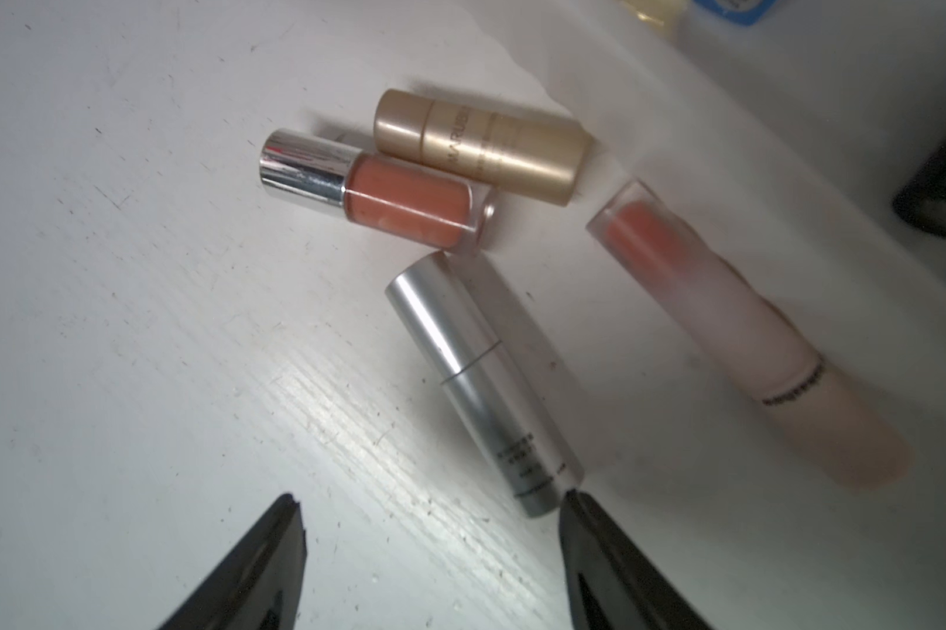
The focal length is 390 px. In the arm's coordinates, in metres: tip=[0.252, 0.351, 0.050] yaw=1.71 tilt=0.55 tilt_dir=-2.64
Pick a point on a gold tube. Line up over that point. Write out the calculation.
Gold tube: at (520, 154)
Where the gripper would land: (455, 456)
Error right in the image ≈ 0.021 m
Error up in the image ≈ 0.089 m
Image right, in the arm's axes = (cos(yaw), sin(yaw)) = (cos(1.71), sin(1.71)) = (-0.139, 0.990)
Image up, in the arm's axes = (-sin(yaw), cos(yaw)) = (-0.990, -0.139)
Move = error right · image right + error up · image up = 0.021 · (-0.139, 0.990) + 0.089 · (-0.990, -0.139) = (-0.091, 0.008) m
Target = tip + move = (0.252, 0.351) + (-0.091, 0.008) = (0.161, 0.359) m
Distance to move = √((-0.091)² + 0.008²) = 0.091 m
Lined up to begin with (within 0.02 m)? 0.091 ≥ 0.02, so no
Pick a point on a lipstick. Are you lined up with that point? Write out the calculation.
Lipstick: at (730, 320)
Where the gripper would land: (455, 456)
Error right in the image ≈ 0.077 m
Error up in the image ≈ 0.045 m
Image right, in the arm's axes = (cos(yaw), sin(yaw)) = (cos(1.71), sin(1.71)) = (-0.139, 0.990)
Image up, in the arm's axes = (-sin(yaw), cos(yaw)) = (-0.990, -0.139)
Move = error right · image right + error up · image up = 0.077 · (-0.139, 0.990) + 0.045 · (-0.990, -0.139) = (-0.055, 0.070) m
Target = tip + move = (0.252, 0.351) + (-0.055, 0.070) = (0.197, 0.421) m
Distance to move = √((-0.055)² + 0.070²) = 0.089 m
Lined up (within 0.02 m)? 0.089 ≥ 0.02, so no
